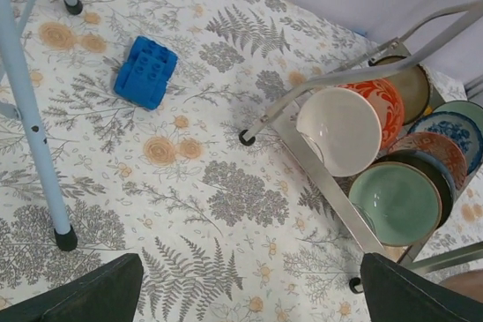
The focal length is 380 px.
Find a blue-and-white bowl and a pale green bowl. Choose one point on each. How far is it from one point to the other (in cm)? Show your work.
Blue-and-white bowl: at (450, 124), depth ≈ 59.8 cm
Pale green bowl: at (393, 195), depth ≈ 51.0 cm
Gap in the image plane ≈ 16.8 cm
Depth gap = 59.8 − 51.0 = 8.8 cm
Total distance = √(gap in the image plane² + depth gap²) = √(16.8² + 8.8²) = 19.0 cm
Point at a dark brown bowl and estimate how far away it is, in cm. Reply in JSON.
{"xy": [396, 156], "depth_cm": 49.0}
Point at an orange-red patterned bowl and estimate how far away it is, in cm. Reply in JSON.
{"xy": [377, 90], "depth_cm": 48.3}
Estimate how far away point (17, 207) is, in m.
0.37
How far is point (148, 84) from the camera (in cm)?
44.8
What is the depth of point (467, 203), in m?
0.76
